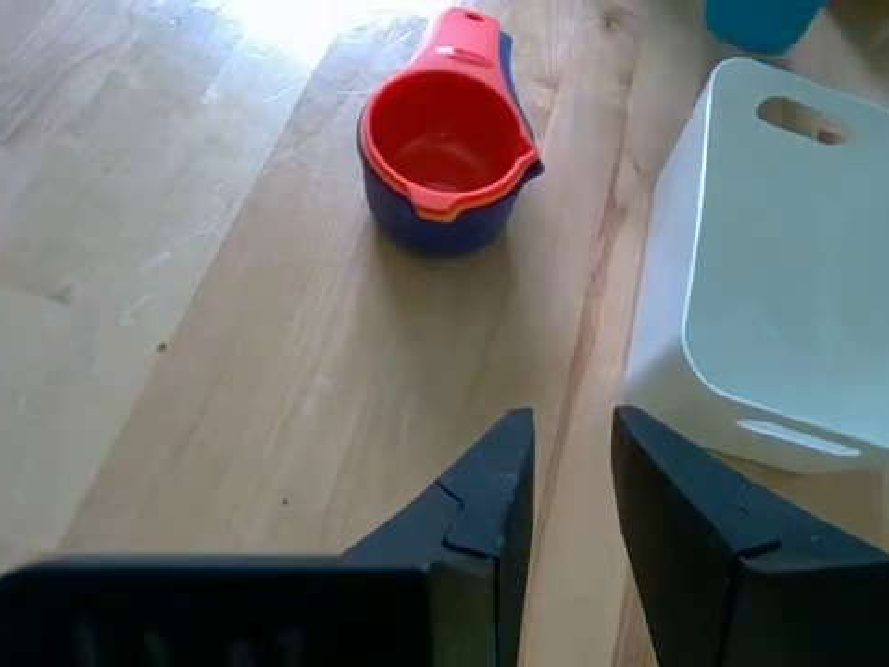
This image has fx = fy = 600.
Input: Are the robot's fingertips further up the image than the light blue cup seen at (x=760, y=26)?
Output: No.
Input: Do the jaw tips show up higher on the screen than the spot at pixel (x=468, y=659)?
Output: Yes.
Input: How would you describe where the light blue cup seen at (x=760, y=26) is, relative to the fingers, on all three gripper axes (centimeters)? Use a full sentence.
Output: Reaching the light blue cup seen at (x=760, y=26) means the fingers travel 15.6 centimetres to the right, 11.9 centimetres up and 36.9 centimetres forward.
